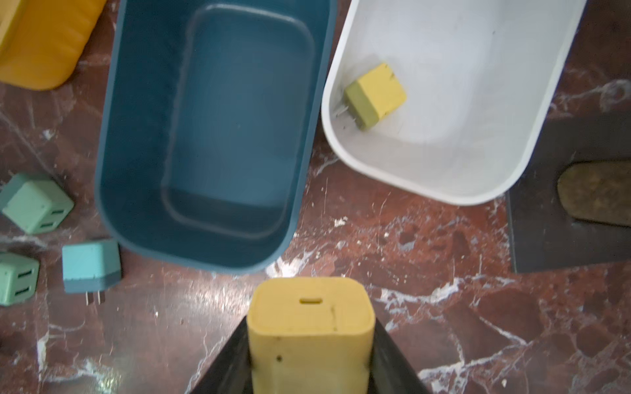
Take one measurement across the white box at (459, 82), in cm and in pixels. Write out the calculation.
Physical span ≈ 16.3 cm
Endpoints: (338, 44), (546, 111)
Span in the image = √((546 - 338)² + (111 - 44)²) = 219 px
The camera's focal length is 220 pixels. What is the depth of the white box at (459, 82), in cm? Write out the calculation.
Depth = focal length × physical span / span in the image = 220 × 16.3 / 219 = 16.4 cm
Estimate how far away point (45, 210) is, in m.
0.220
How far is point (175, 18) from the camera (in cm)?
21.2
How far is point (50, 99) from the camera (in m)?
0.241
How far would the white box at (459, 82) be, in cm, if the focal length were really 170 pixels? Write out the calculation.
Depth = focal length × physical span / span in the image = 170 × 16.3 / 219 = 12.7 cm
